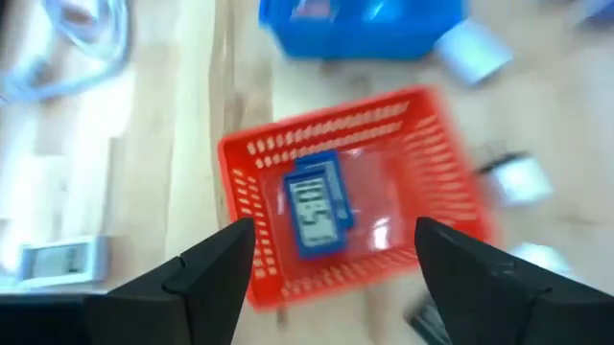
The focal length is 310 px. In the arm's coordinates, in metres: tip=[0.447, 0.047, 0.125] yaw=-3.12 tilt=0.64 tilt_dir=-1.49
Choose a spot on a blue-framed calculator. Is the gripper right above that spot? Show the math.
Blue-framed calculator: at (320, 235)
Spot straight below the gripper: (333, 247)
Gap right in the image: about -0.009 m
Gap up in the image: about 0.009 m
Image right, in the arm's axes = (cos(yaw), sin(yaw)) = (cos(-3.12), sin(-3.12)) = (-1.000, -0.022)
Image up, in the arm's axes = (-sin(yaw), cos(yaw)) = (0.022, -1.000)
Move = gap right * image right + gap up * image up = -0.009 * (-1.000, -0.022) + 0.009 * (0.022, -1.000) = (0.009, -0.009) m
New position = tip + move = (0.447, 0.047) + (0.009, -0.009) = (0.456, 0.038) m
Length of the move = sqrt(0.009^2 + (-0.009)^2) = 0.013 m
Lined up (within 0.02 m)? 0.013 < 0.02, so yes
